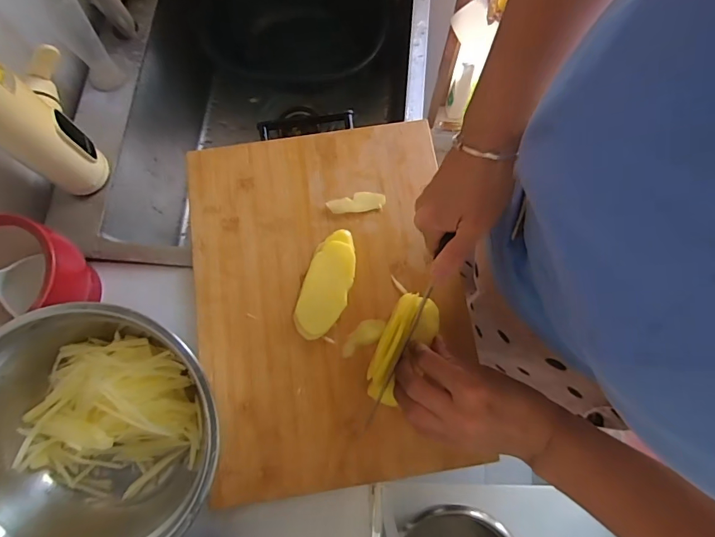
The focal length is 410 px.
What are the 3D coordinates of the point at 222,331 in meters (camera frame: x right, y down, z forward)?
(-0.148, 0.069, 0.453)

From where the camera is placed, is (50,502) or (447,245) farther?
(50,502)

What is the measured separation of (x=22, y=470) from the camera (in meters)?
0.42

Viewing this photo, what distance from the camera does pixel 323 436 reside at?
42.7 cm

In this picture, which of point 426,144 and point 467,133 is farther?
point 426,144

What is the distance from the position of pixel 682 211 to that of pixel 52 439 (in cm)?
55.1

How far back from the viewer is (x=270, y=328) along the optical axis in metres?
0.45

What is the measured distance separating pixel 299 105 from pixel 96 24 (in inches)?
12.76

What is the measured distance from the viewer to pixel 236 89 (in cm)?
76.5

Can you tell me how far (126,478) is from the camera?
17.49 inches

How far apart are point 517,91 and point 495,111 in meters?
0.02

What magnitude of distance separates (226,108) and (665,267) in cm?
75.4

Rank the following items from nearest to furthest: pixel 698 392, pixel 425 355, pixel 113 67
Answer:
pixel 698 392, pixel 425 355, pixel 113 67

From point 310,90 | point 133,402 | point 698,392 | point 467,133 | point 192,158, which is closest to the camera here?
point 698,392

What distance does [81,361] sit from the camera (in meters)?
0.42

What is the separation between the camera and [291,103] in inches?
30.39

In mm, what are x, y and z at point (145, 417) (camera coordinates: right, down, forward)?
(-210, 148, 410)

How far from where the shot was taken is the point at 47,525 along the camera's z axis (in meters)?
0.39

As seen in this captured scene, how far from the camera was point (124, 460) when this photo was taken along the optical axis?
0.43 metres

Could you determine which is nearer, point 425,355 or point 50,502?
point 425,355

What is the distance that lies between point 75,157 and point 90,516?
1.226 feet

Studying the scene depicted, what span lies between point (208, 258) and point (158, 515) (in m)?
0.27

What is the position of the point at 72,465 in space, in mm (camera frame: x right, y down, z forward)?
(-301, 208, 435)
